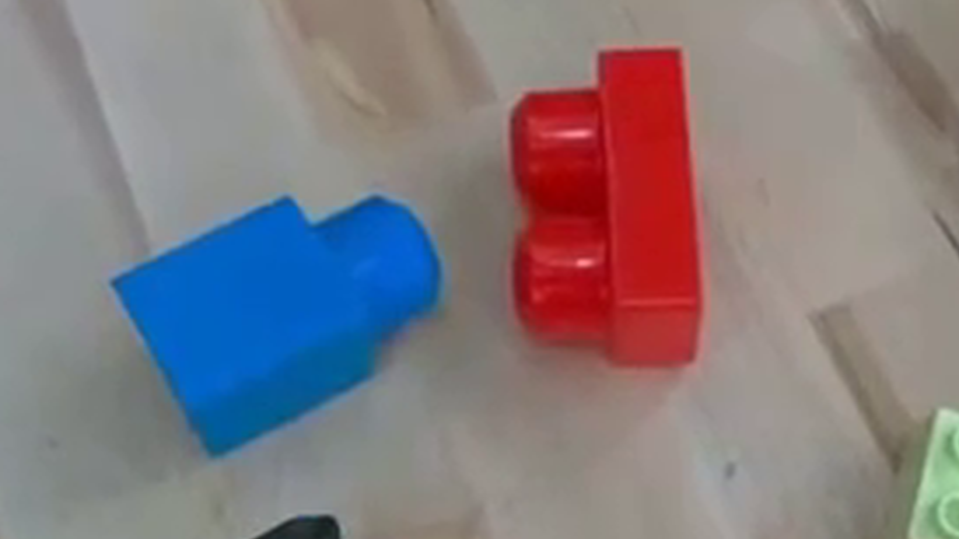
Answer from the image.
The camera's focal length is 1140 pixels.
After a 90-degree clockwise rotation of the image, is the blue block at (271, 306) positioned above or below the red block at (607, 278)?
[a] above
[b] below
[a]

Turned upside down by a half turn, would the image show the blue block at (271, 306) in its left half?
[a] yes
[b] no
[b]

